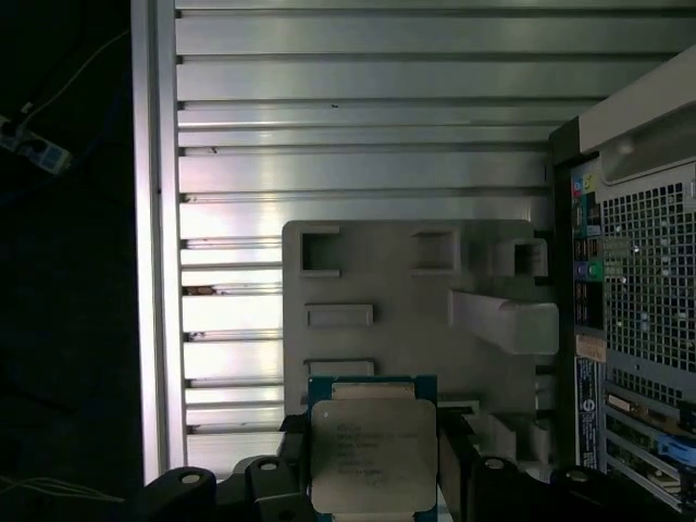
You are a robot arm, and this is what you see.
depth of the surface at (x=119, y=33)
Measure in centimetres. around 117.2cm
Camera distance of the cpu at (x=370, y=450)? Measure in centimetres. around 14.0cm
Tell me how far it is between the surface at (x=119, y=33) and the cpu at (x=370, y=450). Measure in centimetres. around 140.2cm
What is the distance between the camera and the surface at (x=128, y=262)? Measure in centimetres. around 116.2cm
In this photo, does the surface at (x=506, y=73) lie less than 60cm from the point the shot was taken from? yes
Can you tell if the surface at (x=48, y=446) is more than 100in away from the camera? no
